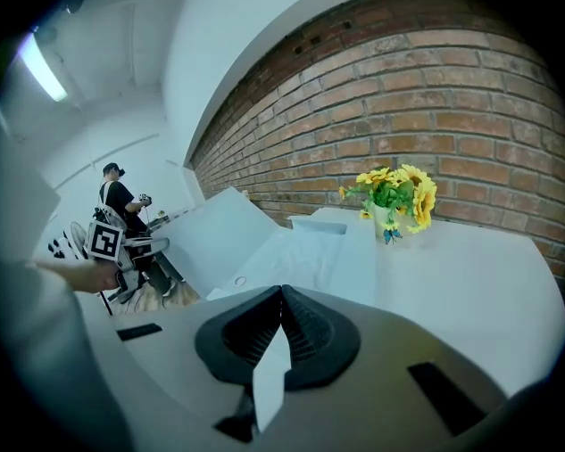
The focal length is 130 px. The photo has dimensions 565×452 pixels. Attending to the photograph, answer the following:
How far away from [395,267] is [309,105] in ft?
1.772

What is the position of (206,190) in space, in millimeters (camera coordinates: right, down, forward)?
(-1110, -518, 1781)

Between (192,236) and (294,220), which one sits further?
(294,220)

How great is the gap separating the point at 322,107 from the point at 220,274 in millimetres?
594

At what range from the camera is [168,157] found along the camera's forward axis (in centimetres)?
166.7

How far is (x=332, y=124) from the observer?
360mm

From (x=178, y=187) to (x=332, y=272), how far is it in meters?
2.559

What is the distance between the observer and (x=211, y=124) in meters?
0.854

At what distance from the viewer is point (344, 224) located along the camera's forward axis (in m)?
0.295

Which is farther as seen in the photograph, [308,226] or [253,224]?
[253,224]

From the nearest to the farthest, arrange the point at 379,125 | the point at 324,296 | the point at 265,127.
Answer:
1. the point at 324,296
2. the point at 379,125
3. the point at 265,127

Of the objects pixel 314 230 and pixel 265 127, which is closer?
pixel 314 230

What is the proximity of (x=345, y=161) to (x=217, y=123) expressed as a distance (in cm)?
97.7

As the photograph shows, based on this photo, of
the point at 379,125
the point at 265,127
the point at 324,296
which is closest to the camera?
the point at 324,296

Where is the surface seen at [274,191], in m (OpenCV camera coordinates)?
(-0.045, -0.194, 0.733)

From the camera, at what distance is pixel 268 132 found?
55.4 centimetres

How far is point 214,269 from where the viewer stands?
1.048 feet

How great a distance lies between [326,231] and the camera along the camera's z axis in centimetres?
35.9

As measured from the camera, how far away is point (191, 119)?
2.520ft

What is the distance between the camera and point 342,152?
0.391m

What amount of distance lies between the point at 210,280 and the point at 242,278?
0.272 ft

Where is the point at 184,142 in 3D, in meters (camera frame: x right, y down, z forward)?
(-1.088, -0.923, 1.143)

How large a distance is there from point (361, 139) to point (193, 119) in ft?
3.738
